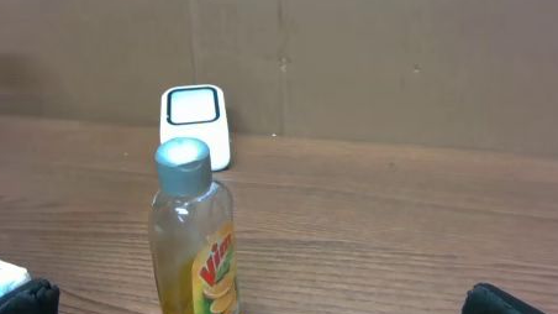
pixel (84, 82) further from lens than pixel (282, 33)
Yes
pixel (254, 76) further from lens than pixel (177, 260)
Yes
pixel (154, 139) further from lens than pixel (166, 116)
Yes
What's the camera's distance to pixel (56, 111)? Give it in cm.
76.1
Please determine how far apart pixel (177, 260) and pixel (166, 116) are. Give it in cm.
34.1
